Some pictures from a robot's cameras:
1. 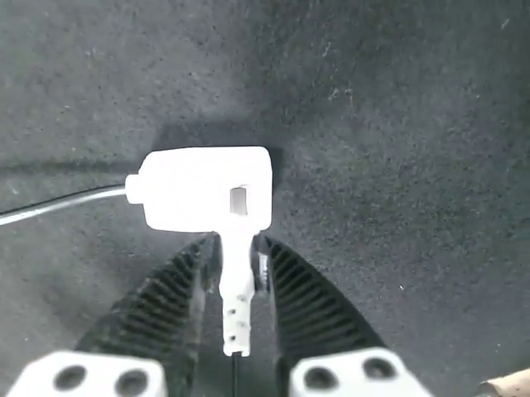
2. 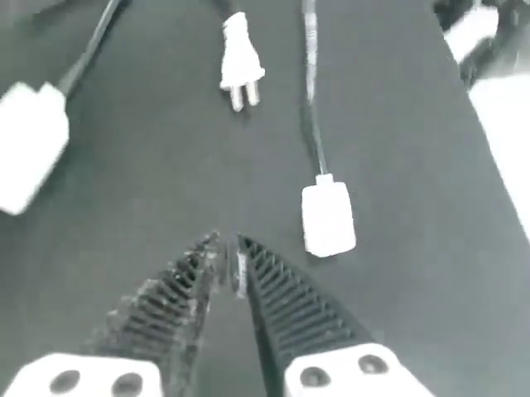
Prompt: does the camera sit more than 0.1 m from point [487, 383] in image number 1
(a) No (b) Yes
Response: (b) Yes

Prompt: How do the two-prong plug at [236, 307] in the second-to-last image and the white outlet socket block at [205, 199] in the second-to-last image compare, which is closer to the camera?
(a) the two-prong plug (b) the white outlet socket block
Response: (a) the two-prong plug

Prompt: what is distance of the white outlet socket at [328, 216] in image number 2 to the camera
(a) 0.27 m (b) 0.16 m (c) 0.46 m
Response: (a) 0.27 m

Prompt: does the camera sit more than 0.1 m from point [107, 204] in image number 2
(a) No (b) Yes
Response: (b) Yes

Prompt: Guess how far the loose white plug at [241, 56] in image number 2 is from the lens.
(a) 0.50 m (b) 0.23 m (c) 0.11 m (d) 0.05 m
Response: (b) 0.23 m

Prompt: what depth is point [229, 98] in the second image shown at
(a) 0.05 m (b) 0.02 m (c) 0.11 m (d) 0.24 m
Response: (d) 0.24 m

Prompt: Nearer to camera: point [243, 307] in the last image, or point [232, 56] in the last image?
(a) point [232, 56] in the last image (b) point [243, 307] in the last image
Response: (a) point [232, 56] in the last image

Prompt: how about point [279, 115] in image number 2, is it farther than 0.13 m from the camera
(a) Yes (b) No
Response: (a) Yes

